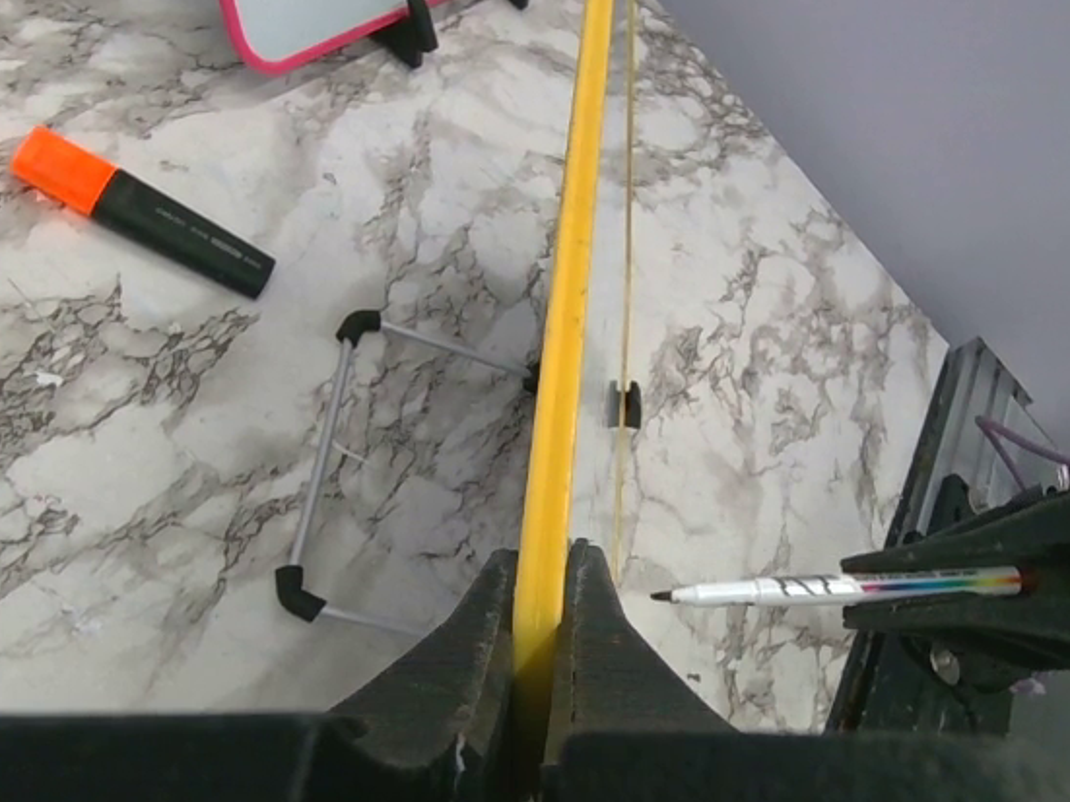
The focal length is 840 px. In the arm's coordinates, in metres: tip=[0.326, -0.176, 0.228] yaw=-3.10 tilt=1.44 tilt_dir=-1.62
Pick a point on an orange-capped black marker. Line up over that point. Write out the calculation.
Orange-capped black marker: pixel (142, 210)
Where the gripper would land: (239, 772)
Offset right in the picture: about -0.088 m
Offset up in the picture: about 0.214 m
Picture right, in the arm's axes = (cos(yaw), sin(yaw)) = (cos(-3.10), sin(-3.10)) = (-0.999, -0.042)
Picture up, in the arm's axes = (-sin(yaw), cos(yaw)) = (0.042, -0.999)
Move = offset right * picture right + offset up * picture up = -0.088 * (-0.999, -0.042) + 0.214 * (0.042, -0.999) = (0.097, -0.210) m
New position = tip + move = (0.326, -0.176) + (0.097, -0.210) = (0.423, -0.386) m
Distance to move = sqrt(0.097^2 + (-0.210)^2) = 0.231 m
Lined up already (within 0.02 m)? 0.231 >= 0.02, so no
